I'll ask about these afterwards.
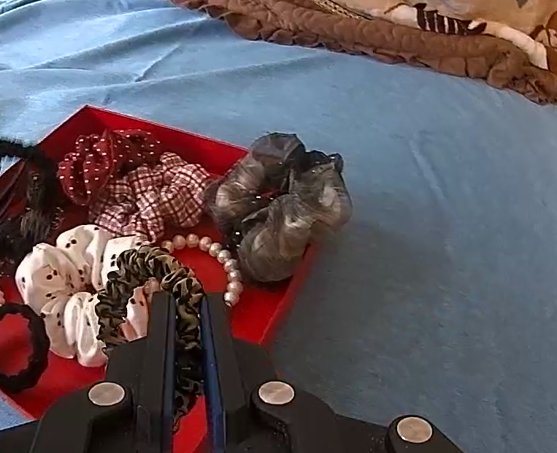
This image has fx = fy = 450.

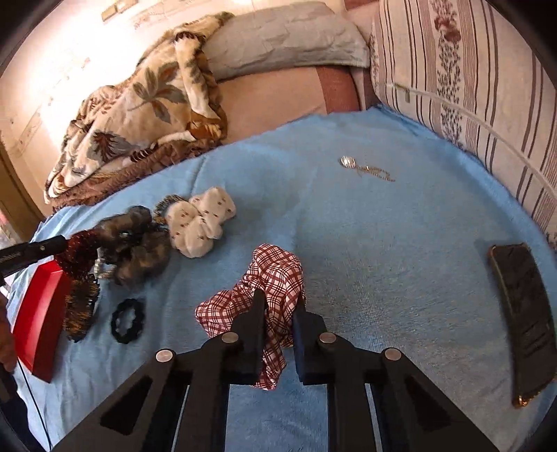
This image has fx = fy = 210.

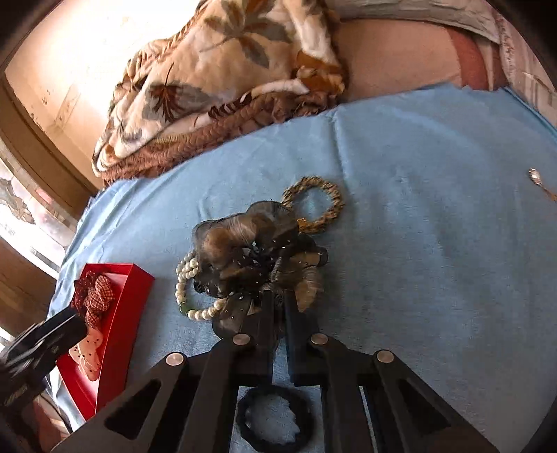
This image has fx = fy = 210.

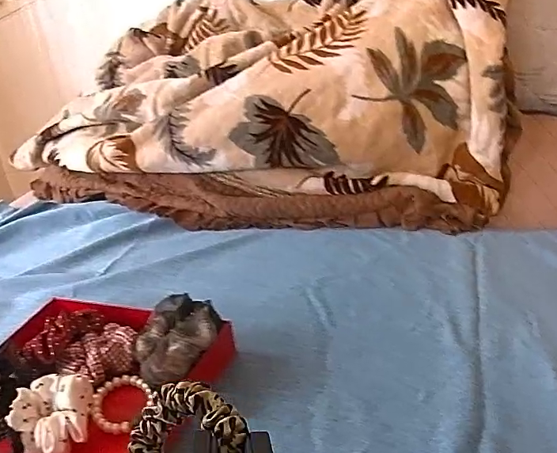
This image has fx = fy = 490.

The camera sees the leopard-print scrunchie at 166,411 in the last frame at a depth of thirteen centimetres.
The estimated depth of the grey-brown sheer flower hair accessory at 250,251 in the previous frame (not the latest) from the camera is fourteen centimetres.
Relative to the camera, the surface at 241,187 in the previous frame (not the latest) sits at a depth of twenty-six centimetres.
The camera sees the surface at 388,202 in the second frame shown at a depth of twenty-one centimetres.
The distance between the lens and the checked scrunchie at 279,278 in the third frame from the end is twelve centimetres.
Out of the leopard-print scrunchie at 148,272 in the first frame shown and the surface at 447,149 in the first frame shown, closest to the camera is the leopard-print scrunchie at 148,272 in the first frame shown.
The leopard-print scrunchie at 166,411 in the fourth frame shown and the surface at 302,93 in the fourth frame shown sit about fifty-four centimetres from each other.
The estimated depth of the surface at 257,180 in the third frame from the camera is twenty-five centimetres.
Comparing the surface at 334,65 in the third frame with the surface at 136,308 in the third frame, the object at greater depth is the surface at 334,65 in the third frame.
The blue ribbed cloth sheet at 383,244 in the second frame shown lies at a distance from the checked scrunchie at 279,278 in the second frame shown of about eleven centimetres.
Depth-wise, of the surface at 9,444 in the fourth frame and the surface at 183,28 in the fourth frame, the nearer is the surface at 9,444 in the fourth frame.
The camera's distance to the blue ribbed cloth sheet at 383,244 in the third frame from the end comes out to eighteen centimetres.
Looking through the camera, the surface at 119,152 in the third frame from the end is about thirty-eight centimetres away.
